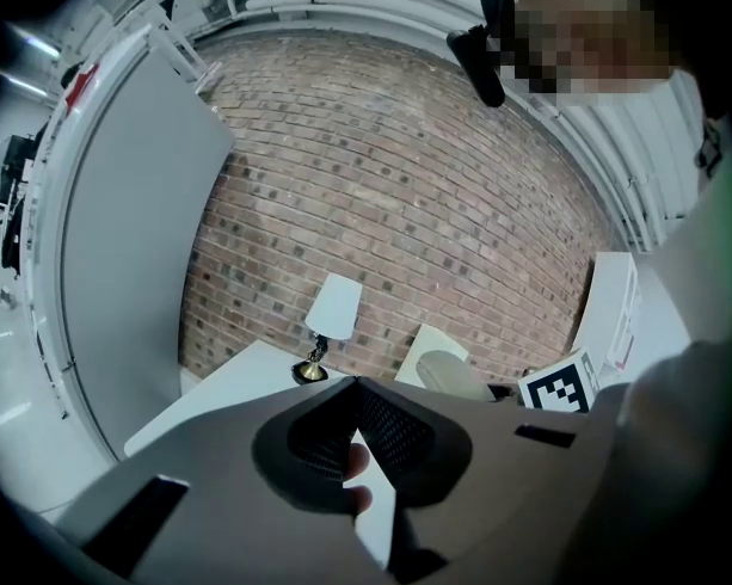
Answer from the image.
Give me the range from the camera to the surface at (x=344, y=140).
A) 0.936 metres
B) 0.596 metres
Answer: B
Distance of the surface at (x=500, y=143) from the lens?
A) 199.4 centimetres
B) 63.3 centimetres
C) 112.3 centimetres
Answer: B
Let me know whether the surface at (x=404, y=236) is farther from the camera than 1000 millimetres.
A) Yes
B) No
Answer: B
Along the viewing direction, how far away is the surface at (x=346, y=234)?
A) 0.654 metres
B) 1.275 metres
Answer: A
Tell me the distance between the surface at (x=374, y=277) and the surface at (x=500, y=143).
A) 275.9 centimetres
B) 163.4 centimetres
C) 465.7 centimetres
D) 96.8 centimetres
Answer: D
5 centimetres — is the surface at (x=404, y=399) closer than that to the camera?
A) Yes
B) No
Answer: B
